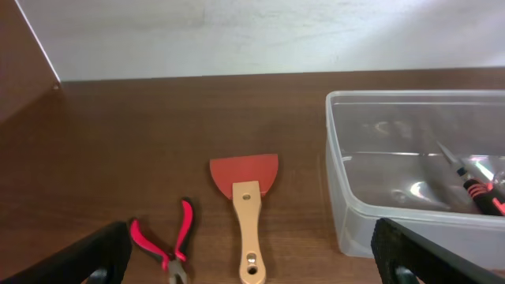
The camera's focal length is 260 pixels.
| lateral correction for the pliers at <170, 259> | left |
| end effector lateral offset to the container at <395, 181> (mm; count right as positive) | +187 |
| forward distance from the jaw tips along the gripper's pointing direction to the pliers at <170, 259> (mm) | 113 |
| end effector to the container axial (mm) | 207 |
